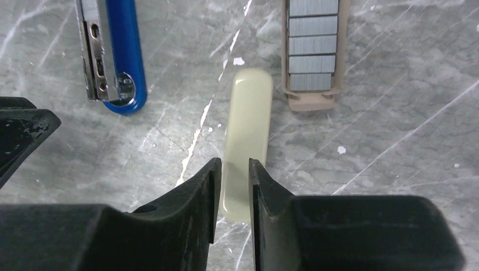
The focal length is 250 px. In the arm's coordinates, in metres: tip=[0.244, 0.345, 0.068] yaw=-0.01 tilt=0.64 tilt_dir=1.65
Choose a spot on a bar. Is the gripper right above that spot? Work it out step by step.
Bar: pixel (245, 130)
Going straight down, the gripper lands at: (236, 158)
Offset right in the picture ≈ 0.006 m
Offset up in the picture ≈ 0.018 m
Picture right, in the arm's axes = (cos(yaw), sin(yaw)) = (cos(-0.01), sin(-0.01)) = (1.000, -0.010)
Picture up, in the arm's axes = (-sin(yaw), cos(yaw)) = (0.010, 1.000)
Move = offset right × picture right + offset up × picture up = 0.006 × (1.000, -0.010) + 0.018 × (0.010, 1.000) = (0.006, 0.018) m
Target = tip + move = (0.244, 0.345) + (0.006, 0.018) = (0.250, 0.363) m
Length of the move = √(0.006² + 0.018²) = 0.019 m
Lined up (within 0.02 m)? 0.019 < 0.02, so yes
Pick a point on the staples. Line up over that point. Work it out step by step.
Staples: pixel (313, 45)
Going straight down, the gripper lands at: (236, 158)
Offset right in the picture ≈ 0.053 m
Offset up in the picture ≈ 0.075 m
Picture right, in the arm's axes = (cos(yaw), sin(yaw)) = (cos(-0.01), sin(-0.01)) = (1.000, -0.010)
Picture up, in the arm's axes = (-sin(yaw), cos(yaw)) = (0.010, 1.000)
Move = offset right × picture right + offset up × picture up = 0.053 × (1.000, -0.010) + 0.075 × (0.010, 1.000) = (0.054, 0.074) m
Target = tip + move = (0.244, 0.345) + (0.054, 0.074) = (0.298, 0.419) m
Length of the move = √(0.054² + 0.074²) = 0.092 m
Lined up before moving (within 0.02 m)? 0.092 ≥ 0.02, so no
